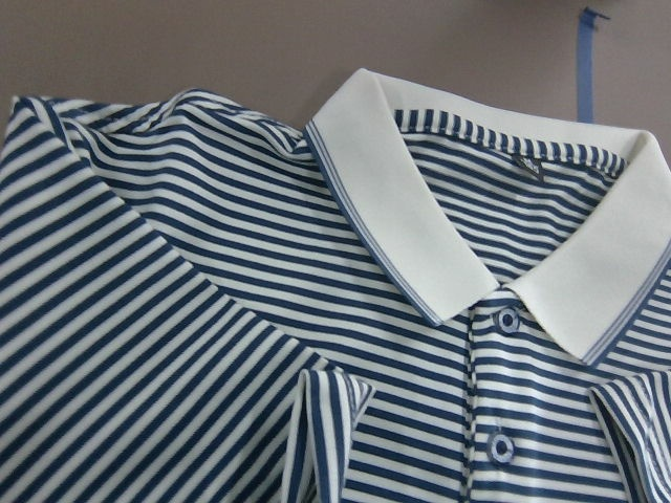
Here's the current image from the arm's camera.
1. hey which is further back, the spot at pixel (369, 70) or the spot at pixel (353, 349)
The spot at pixel (369, 70) lies farther out.
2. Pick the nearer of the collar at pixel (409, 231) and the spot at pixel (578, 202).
Should be the collar at pixel (409, 231).
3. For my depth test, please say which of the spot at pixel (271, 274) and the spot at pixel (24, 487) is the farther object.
Probably the spot at pixel (271, 274).
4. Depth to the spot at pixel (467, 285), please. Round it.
Close to 8in.
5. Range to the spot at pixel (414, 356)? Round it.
Maybe 7in.
